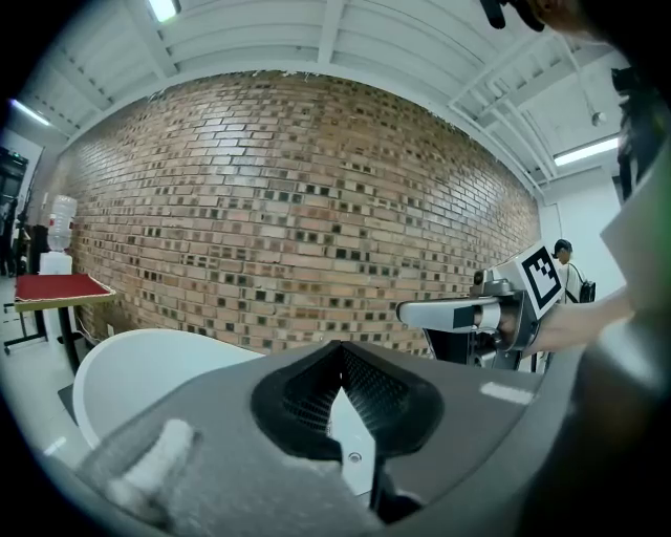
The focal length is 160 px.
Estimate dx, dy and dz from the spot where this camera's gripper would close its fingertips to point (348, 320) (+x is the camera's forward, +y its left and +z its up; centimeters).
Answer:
(65.5, -4.8, -22.2)

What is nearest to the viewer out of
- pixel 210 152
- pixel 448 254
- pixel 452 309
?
pixel 452 309

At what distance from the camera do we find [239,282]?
664 mm

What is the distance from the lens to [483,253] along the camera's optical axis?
975mm

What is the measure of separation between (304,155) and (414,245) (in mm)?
769

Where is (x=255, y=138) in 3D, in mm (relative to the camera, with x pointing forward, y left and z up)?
(663, 443, 684)

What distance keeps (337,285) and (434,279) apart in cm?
59.9

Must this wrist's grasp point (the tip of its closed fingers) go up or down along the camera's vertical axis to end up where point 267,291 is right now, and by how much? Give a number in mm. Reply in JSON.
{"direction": "down", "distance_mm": 65}

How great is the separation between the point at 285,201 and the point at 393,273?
652 mm

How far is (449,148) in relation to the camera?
92.0 centimetres

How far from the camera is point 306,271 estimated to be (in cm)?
72.4

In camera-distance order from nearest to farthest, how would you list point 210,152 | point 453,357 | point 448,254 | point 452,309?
point 452,309 < point 453,357 < point 210,152 < point 448,254

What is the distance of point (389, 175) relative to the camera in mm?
809

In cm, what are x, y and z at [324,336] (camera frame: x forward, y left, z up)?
(74.2, 6.4, -35.1)

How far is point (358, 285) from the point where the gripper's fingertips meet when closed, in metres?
0.670

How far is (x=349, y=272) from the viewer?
76.4 centimetres

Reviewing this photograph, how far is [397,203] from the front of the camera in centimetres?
81.7

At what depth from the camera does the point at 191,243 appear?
612 mm

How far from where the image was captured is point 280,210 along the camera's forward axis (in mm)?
698

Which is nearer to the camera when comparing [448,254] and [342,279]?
[342,279]

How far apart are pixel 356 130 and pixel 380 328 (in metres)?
1.151

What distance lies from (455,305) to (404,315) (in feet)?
0.179

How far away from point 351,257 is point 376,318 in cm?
34.7

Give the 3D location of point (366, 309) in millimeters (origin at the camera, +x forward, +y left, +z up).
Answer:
(782, -148, -228)

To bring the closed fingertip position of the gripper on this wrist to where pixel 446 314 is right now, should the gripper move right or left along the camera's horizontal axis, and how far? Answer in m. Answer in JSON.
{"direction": "right", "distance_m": 0.100}

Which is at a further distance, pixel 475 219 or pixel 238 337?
pixel 475 219
